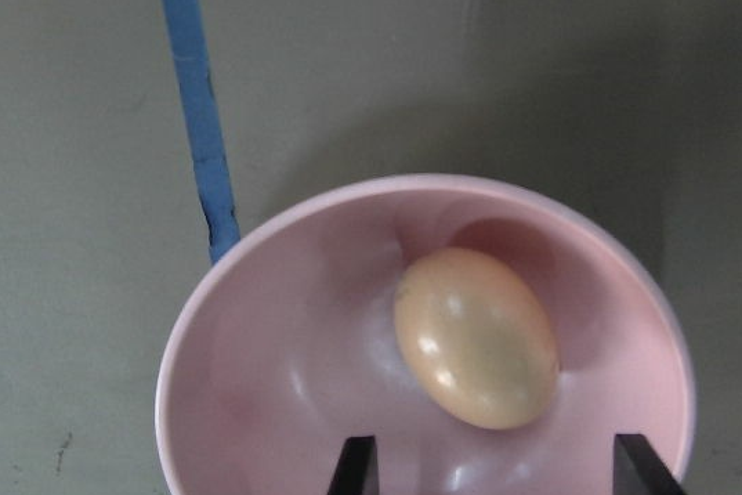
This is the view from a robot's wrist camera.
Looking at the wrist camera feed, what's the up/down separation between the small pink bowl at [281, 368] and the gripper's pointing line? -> 1.5 cm up
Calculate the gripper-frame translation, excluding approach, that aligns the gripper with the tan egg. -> 0.4 cm left, 3.0 cm up
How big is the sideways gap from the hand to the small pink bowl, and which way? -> 6.2 cm left
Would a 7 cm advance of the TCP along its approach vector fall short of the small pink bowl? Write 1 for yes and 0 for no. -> 0
